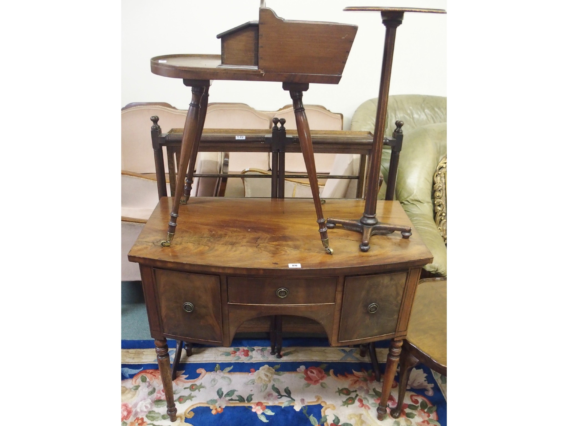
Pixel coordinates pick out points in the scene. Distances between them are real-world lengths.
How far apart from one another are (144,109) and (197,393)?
2.22 meters

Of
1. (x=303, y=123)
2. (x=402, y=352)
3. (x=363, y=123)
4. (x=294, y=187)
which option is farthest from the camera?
(x=363, y=123)

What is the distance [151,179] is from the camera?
261cm

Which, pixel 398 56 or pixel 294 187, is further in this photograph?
pixel 398 56

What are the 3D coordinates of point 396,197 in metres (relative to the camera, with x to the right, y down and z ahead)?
(0.70, -0.10, 2.46)

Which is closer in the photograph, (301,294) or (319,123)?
(301,294)

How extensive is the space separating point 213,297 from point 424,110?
2.50m

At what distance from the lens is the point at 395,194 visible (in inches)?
97.6

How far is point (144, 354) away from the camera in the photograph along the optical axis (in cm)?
202

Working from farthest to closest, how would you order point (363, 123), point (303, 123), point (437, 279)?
point (363, 123) > point (437, 279) > point (303, 123)

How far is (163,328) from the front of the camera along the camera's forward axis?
1.44 m

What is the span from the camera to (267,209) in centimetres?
166

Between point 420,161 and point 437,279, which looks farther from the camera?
point 420,161

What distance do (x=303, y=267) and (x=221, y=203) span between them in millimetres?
596

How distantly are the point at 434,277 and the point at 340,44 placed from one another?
1463mm

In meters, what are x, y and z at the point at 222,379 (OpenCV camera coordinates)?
(-0.30, 0.80, 1.89)

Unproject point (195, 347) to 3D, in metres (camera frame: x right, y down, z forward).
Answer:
(-0.47, 0.71, 2.10)

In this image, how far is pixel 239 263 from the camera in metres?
1.26

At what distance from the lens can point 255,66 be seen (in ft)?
3.71

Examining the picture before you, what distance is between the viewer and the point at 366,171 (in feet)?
6.31

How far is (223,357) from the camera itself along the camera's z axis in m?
2.03

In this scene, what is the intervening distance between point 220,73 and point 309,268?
644 mm

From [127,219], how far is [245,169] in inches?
32.5
